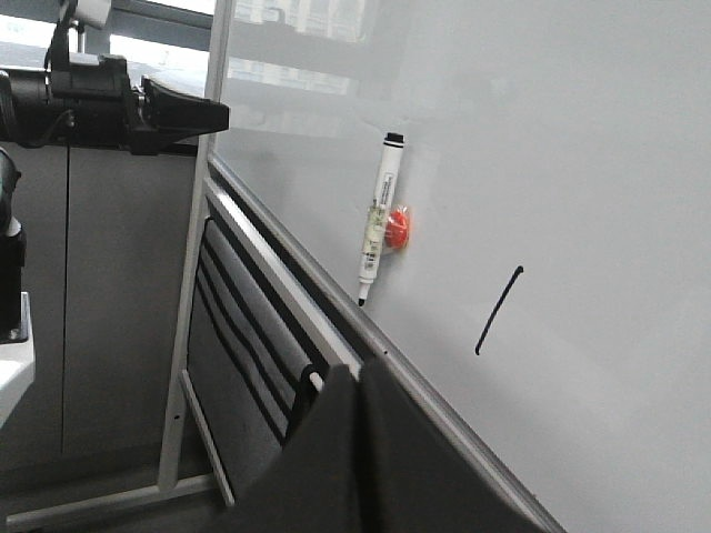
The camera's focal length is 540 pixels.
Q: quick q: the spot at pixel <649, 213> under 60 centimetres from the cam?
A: Yes.
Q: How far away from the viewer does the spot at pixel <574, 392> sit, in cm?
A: 28.6 centimetres.
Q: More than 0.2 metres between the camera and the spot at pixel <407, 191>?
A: Yes.
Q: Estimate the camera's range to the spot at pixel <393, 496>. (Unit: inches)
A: 2.6 inches.
